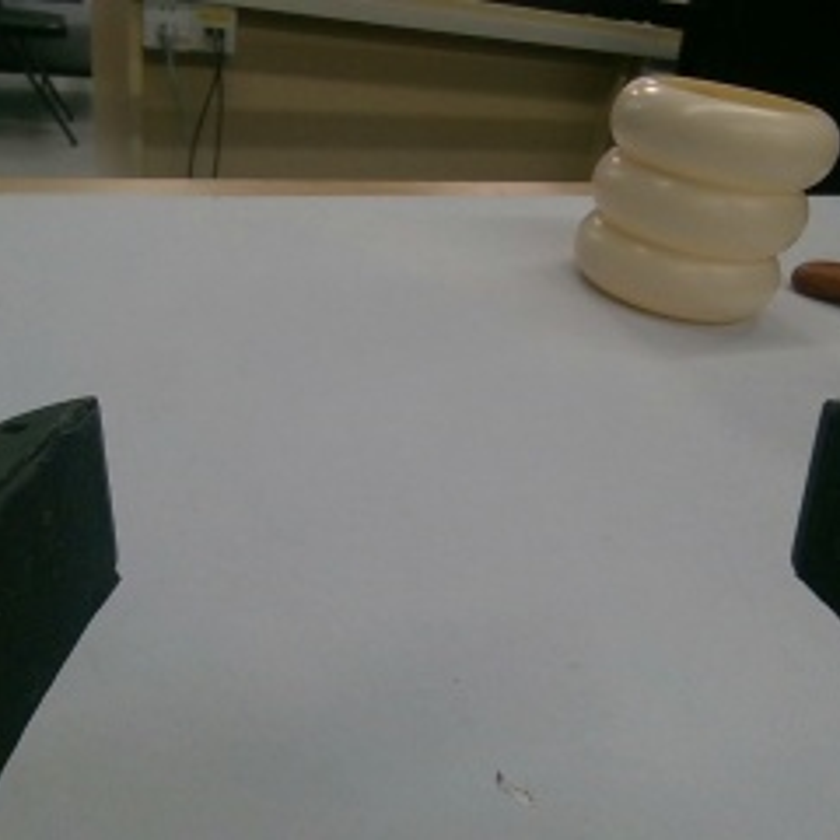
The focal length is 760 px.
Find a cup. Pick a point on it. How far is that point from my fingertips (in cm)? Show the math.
Where the fingertips would meet: pixel (442, 433), depth ~ 11.2 cm
Cup: pixel (722, 152), depth ~ 32.8 cm
Ahead = object depth - fingertip depth = 32.8 - 11.2 = 21.6 cm
Right of the fingertips ~ 14.1 cm
Down from the fingertips ~ -11.9 cm
Straight-line distance = sqrt(ahead**2 + right**2 + down**2) = sqrt(21.6**2 + 14.1**2 + (-11.9)**2) = 28.4 cm
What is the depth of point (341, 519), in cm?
21.0
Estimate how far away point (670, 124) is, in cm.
33.6
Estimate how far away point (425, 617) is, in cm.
18.3
